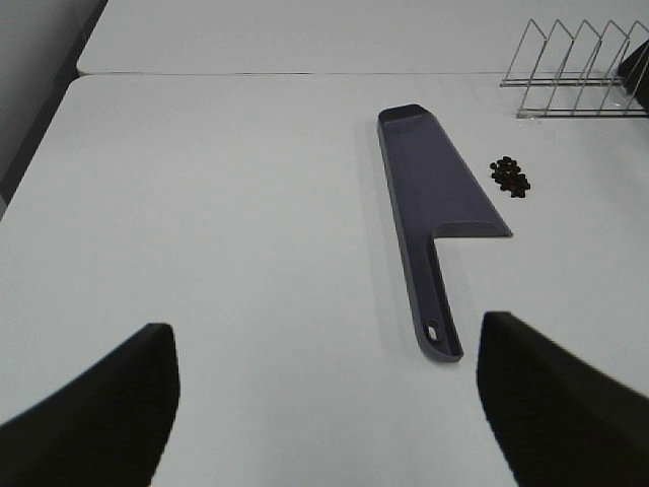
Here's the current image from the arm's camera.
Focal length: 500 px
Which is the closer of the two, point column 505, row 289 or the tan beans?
No tan beans visible.

